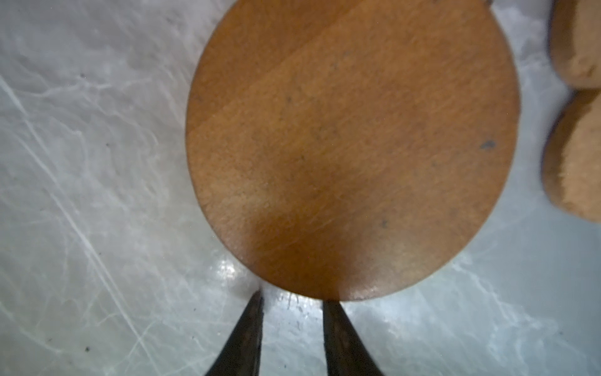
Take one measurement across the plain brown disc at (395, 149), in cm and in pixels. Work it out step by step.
Actual size: about 10.8 cm
Opposite edges: (187, 149), (513, 149)
Size in the image = 513 - 187 = 326 px
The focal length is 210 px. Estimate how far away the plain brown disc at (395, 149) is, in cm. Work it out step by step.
Distance = focal length * actual size / size in the image = 210 * 10.8 / 326 = 7.0 cm
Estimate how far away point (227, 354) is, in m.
0.062
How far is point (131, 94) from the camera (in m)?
0.082
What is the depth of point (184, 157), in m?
0.086
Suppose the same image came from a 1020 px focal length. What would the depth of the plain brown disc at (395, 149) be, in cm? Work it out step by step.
Distance = focal length * actual size / size in the image = 1020 * 10.8 / 326 = 33.8 cm
